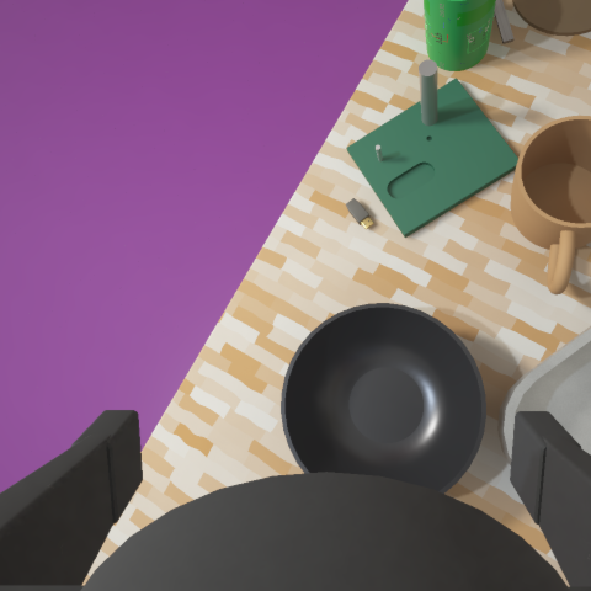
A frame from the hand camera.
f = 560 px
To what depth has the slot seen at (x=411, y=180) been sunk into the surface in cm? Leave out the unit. 0.4
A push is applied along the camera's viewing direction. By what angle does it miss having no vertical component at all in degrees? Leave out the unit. 71
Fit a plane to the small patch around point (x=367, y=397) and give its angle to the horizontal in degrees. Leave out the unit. 0
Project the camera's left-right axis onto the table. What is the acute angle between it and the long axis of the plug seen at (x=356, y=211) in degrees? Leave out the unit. 54
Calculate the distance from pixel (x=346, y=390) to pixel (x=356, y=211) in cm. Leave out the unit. 14.0
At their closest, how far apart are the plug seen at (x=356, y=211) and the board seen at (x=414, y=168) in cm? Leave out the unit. 1.4
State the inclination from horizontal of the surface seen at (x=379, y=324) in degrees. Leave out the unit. 58
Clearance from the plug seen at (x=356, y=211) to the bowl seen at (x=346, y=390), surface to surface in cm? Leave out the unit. 7.8
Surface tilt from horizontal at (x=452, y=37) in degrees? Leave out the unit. 89
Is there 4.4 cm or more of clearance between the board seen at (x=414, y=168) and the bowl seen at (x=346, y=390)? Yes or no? Yes.
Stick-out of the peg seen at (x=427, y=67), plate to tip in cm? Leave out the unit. 6.8
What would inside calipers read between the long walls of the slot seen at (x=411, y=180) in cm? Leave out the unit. 1.8
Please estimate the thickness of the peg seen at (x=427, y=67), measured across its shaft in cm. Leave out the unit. 1.3
